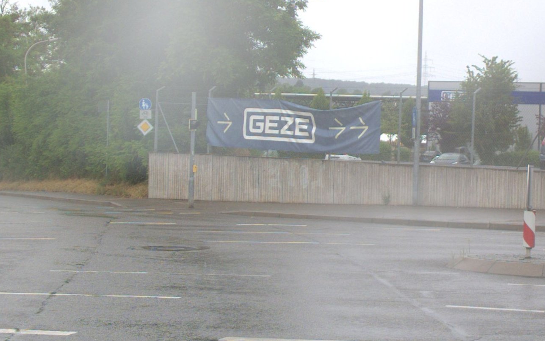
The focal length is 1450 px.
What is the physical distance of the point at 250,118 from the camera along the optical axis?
44467 mm

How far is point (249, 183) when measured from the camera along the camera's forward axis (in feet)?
146

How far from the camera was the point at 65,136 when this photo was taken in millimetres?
67903

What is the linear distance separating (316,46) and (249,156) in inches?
255

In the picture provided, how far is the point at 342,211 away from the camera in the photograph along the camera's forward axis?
3683cm

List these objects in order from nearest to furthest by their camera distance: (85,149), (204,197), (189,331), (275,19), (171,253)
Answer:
1. (189,331)
2. (171,253)
3. (204,197)
4. (275,19)
5. (85,149)

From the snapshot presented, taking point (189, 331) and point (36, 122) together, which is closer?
point (189, 331)

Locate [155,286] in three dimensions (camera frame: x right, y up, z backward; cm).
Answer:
(-139, -137, -1729)

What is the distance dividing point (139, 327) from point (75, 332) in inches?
21.8

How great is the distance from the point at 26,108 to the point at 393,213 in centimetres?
4407

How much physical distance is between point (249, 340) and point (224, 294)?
385 cm

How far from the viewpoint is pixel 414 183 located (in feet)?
131

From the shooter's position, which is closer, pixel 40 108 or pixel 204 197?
pixel 204 197

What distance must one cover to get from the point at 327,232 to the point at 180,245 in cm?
550

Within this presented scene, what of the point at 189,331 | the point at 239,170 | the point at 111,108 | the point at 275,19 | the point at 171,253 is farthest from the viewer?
the point at 111,108

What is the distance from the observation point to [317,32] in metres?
48.7

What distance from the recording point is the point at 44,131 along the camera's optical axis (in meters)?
73.3

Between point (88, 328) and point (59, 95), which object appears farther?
point (59, 95)

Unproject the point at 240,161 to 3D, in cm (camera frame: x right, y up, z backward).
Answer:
(-99, 27, -4454)

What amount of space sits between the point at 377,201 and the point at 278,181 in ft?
12.6

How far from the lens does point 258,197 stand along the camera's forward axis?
145 feet

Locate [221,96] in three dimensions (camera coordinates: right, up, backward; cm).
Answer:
(-160, 228, -4535)

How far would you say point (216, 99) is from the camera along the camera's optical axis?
49.8 metres
